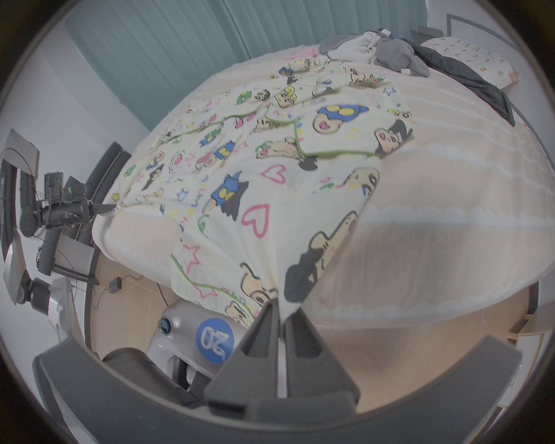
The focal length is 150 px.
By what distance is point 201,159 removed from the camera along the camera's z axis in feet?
0.650

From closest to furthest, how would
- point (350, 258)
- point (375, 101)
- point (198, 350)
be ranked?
point (350, 258) → point (375, 101) → point (198, 350)

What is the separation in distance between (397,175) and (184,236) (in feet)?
0.657

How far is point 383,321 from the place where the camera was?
8.0cm

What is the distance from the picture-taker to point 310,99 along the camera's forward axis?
7.72 inches

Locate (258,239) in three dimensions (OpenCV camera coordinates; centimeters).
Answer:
(-1.2, 1.1, 9.6)

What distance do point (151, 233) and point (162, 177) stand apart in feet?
0.371

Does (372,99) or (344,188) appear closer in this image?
(344,188)

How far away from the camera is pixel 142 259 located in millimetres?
171

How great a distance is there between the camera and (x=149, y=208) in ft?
0.632

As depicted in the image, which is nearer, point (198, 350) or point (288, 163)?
point (288, 163)

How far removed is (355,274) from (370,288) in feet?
0.049

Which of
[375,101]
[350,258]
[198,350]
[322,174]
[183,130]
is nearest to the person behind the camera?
[350,258]

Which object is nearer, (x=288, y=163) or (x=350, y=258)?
(x=350, y=258)

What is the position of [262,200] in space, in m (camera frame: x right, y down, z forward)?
(-0.010, -0.015, 0.105)

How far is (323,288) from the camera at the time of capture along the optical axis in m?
0.098

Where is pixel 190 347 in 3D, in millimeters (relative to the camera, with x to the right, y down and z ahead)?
(-193, 277, 239)

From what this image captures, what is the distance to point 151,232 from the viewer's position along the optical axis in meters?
0.174

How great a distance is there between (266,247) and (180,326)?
362 millimetres

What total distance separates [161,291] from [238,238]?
87.0 cm

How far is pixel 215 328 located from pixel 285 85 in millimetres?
523

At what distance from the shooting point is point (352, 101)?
0.525ft

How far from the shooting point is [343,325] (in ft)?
0.306
